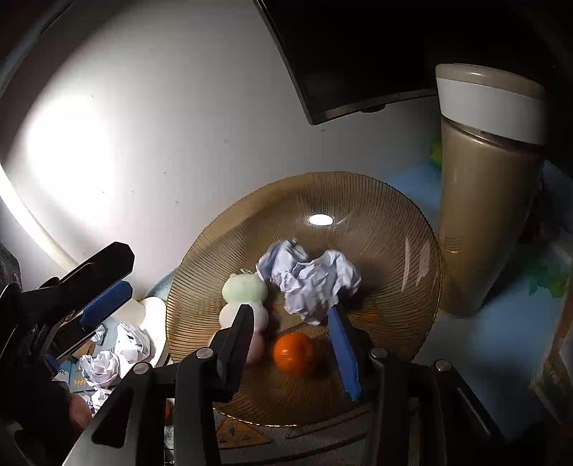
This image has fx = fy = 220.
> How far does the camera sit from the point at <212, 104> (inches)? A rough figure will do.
8
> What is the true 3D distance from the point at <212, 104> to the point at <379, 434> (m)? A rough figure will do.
0.30
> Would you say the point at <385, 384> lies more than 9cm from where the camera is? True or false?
false
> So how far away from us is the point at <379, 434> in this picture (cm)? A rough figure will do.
4
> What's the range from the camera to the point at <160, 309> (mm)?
299
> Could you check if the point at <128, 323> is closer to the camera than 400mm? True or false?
true
